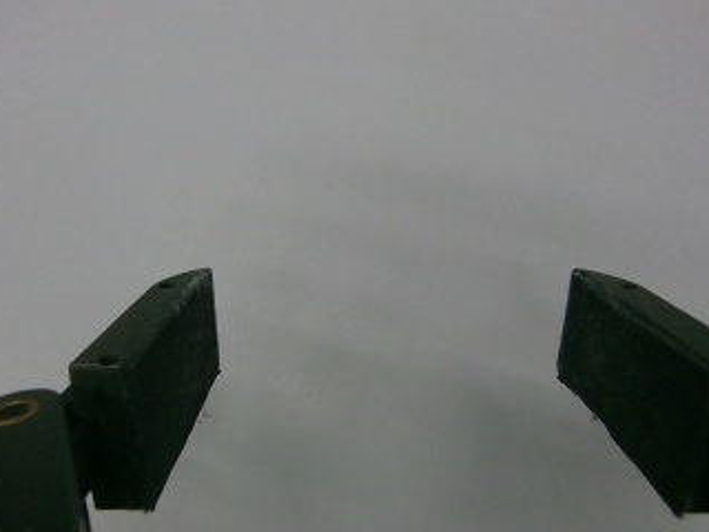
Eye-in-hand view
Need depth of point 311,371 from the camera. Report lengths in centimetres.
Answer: 12.4 centimeters, roughly.
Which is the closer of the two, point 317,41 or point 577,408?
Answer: I'd say point 577,408.
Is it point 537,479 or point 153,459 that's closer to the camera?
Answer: Point 153,459 is closest.
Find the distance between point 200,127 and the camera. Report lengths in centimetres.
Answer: Around 17.4 centimeters.
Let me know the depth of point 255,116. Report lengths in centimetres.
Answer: Depth: 17.6 centimeters.
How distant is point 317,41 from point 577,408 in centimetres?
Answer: Looks like 17.0 centimeters.
